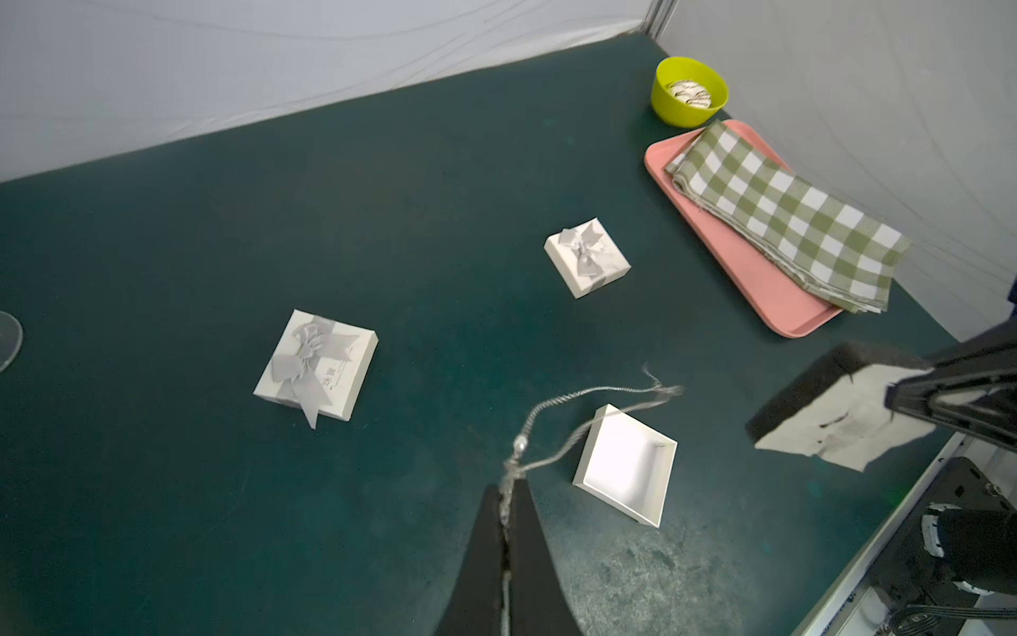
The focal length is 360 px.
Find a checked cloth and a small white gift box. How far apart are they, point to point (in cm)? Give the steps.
Checked cloth: pixel (828, 246), depth ≈ 48.6 cm
Small white gift box: pixel (312, 378), depth ≈ 30.5 cm
Gap across the image ≈ 62.1 cm
Depth gap = 48.6 - 30.5 = 18.1 cm
Distance = sqrt(gap across the image^2 + depth gap^2) = sqrt(62.1^2 + 18.1^2) = 64.7 cm
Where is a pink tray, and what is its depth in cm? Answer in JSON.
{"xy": [792, 312], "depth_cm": 44.2}
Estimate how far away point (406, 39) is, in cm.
48.9
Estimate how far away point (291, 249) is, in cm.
38.8
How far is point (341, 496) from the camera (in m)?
0.30
